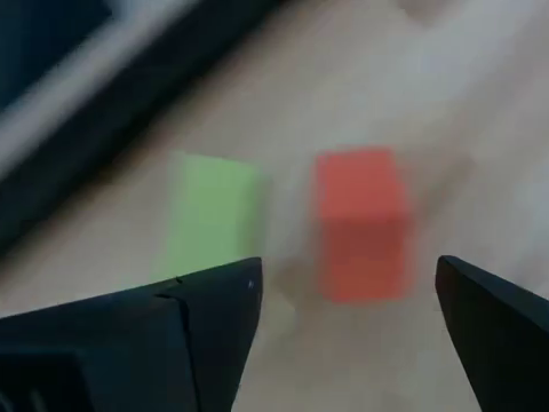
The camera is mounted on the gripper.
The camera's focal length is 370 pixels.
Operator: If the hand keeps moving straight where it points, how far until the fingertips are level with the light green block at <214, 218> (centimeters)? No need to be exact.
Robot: Around 4 centimeters.
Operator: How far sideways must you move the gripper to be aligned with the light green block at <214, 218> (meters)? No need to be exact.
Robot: Left: 0.05 meters.
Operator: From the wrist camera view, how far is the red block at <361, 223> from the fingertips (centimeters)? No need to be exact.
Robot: Around 3 centimeters.
